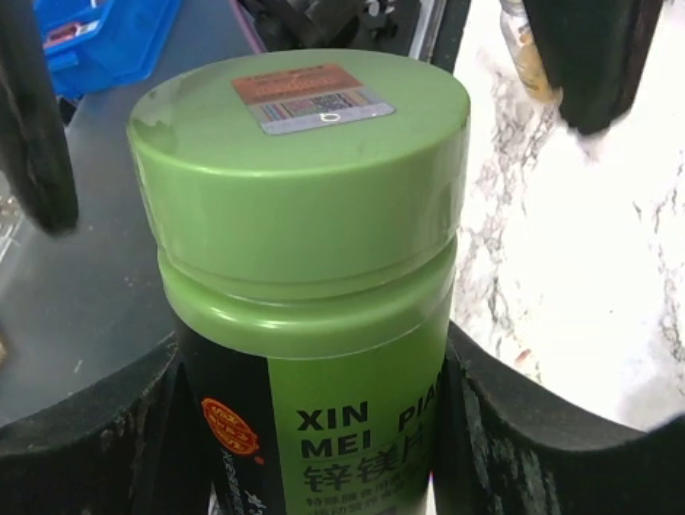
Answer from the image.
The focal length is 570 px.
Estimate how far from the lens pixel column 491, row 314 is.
35.6cm
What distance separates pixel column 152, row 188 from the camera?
7.3cm
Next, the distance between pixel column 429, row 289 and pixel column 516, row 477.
2.7cm
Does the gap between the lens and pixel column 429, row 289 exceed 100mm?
No
